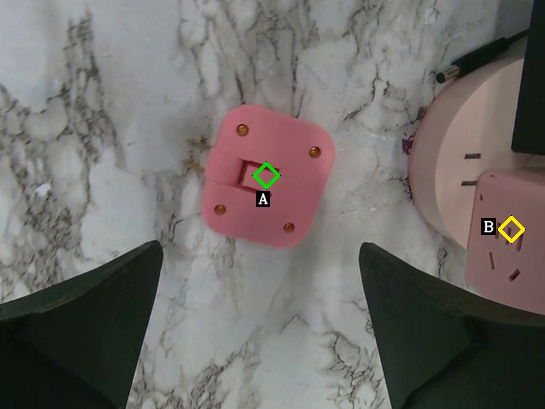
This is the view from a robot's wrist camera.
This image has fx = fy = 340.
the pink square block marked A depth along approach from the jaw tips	3.4 cm.
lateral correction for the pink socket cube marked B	Right.
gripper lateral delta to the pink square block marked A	0.2 cm to the right.
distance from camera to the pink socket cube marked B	13.3 cm.
